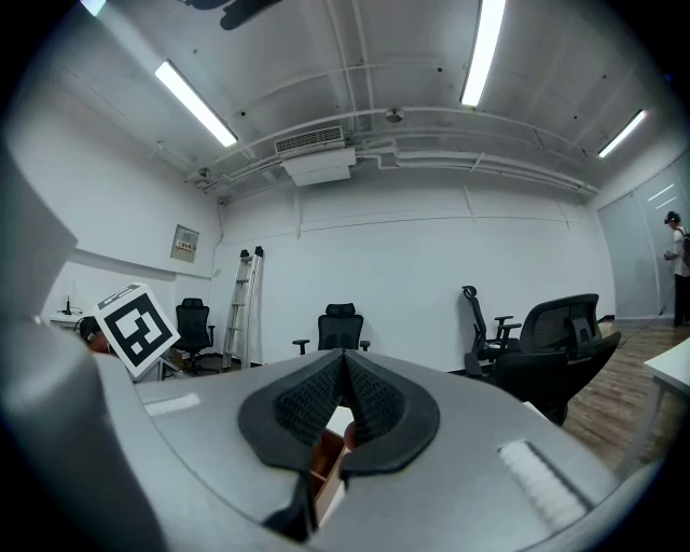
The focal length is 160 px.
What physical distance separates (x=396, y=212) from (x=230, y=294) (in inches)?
351.45

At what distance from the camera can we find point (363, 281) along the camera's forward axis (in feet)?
20.73

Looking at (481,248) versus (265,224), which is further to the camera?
(265,224)

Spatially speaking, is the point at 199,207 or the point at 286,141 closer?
the point at 286,141

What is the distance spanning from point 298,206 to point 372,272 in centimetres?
486.9

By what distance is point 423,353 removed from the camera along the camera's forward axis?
5283 millimetres

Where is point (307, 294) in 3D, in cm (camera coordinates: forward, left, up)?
(674.0, 134.9, -86.3)

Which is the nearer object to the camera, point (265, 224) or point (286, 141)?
point (286, 141)

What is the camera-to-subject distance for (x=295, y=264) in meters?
7.13

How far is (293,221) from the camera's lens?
7.58 m

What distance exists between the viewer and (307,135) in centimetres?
477.7

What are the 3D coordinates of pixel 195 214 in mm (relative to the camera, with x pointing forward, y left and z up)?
(6859, 7824, 3281)

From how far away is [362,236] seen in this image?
6.68 metres

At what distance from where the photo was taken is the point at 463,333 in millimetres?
5062

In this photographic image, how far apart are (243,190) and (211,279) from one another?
5576 millimetres

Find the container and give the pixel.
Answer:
[322,460]

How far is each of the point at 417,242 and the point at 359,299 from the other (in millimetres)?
3282

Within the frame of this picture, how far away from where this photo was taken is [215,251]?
8.22 metres
